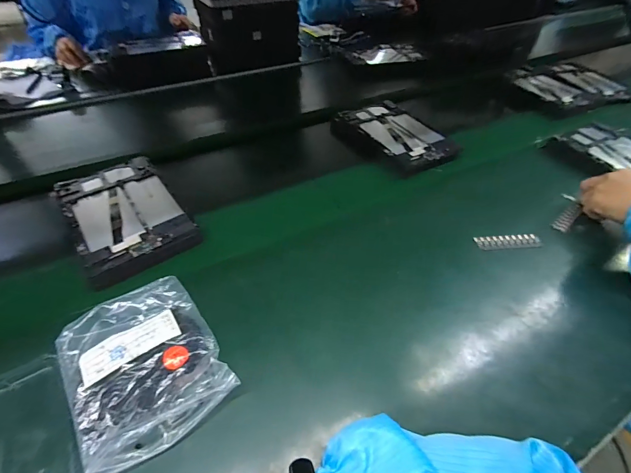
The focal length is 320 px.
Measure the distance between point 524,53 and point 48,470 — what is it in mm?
1427

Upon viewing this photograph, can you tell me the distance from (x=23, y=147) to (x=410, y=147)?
0.929m

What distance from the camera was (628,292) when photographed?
410mm

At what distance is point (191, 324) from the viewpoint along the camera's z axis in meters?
0.365

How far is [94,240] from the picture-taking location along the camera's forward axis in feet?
1.448

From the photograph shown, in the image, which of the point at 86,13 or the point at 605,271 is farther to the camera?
the point at 86,13

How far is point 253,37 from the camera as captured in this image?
2.930 feet

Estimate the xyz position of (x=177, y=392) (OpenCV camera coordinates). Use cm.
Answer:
(-13.8, 15.6, 31.8)

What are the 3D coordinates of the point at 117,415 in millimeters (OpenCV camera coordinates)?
(-194, 176, 310)

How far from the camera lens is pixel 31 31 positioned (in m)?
1.116

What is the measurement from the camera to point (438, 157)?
603mm

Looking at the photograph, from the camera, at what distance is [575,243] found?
480 mm

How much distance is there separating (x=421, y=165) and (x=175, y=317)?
1.572 feet

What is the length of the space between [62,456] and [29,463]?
0.091 feet

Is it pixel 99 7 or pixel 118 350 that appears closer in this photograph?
pixel 118 350

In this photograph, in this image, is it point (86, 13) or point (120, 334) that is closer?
point (120, 334)

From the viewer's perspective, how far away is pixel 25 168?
2.610 ft

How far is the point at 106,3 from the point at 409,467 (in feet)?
4.843

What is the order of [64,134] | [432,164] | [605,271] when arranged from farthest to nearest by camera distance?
[64,134] → [432,164] → [605,271]

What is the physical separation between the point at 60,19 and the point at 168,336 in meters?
1.263

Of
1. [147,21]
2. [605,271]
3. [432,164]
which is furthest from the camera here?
[147,21]

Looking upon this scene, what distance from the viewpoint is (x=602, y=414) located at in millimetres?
320

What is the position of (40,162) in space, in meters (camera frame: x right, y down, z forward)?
(-0.703, -0.189, 0.811)
